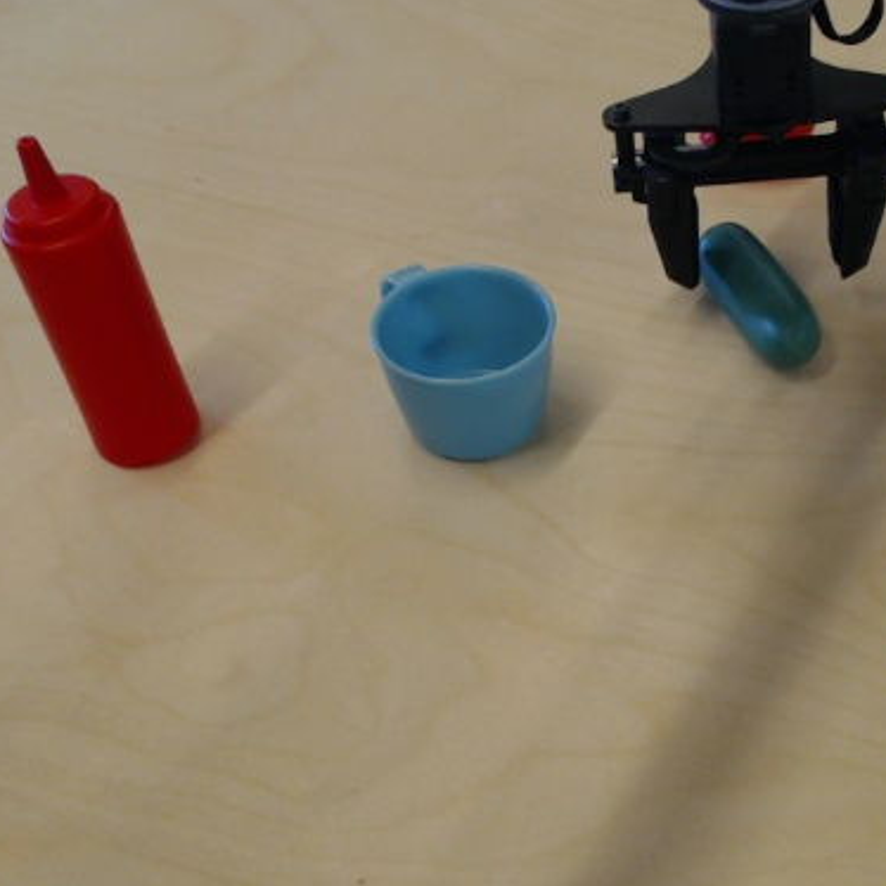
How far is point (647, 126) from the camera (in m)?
0.466
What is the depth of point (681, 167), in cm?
48.0
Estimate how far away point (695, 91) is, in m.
0.476
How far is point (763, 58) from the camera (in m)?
0.442
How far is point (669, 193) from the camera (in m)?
0.478
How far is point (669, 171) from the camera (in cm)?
47.4
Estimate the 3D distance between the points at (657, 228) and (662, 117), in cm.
3.9
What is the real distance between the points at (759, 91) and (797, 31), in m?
0.023
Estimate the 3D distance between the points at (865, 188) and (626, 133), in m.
0.081
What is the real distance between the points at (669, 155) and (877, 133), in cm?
6.9
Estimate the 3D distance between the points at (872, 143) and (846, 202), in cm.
2.1
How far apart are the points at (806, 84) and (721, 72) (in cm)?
2.7
